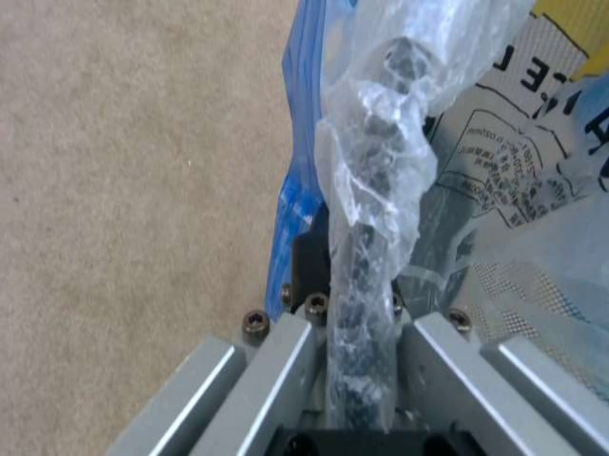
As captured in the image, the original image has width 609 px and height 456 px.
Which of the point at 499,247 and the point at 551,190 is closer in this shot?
the point at 551,190

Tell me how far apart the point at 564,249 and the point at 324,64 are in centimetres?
20.3

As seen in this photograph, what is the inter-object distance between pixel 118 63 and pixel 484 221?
49.3 cm

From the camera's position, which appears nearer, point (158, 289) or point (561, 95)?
point (561, 95)

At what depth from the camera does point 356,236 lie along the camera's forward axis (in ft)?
0.296

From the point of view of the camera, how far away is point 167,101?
1.479 feet

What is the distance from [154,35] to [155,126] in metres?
0.104

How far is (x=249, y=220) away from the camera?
45.9cm

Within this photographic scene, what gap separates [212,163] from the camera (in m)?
0.455

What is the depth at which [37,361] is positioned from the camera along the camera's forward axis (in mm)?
406

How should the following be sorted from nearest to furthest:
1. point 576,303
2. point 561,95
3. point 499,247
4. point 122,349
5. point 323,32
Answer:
1. point 323,32
2. point 561,95
3. point 576,303
4. point 499,247
5. point 122,349

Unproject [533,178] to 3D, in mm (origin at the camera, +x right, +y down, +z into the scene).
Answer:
(165, -27, 220)

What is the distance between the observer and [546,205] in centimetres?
22.0

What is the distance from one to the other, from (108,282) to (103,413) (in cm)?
13.2

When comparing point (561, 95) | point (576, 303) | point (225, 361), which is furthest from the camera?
point (576, 303)

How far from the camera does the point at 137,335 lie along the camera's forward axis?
0.423 m

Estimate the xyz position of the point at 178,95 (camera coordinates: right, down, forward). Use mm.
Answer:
(-185, -149, 453)

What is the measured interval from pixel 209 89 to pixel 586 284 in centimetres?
45.7

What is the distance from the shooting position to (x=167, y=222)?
44.1 cm

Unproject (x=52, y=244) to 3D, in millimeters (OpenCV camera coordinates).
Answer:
(-343, 16, 416)

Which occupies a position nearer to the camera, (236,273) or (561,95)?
(561,95)

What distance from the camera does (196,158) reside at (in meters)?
0.452

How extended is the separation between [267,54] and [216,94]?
0.090m
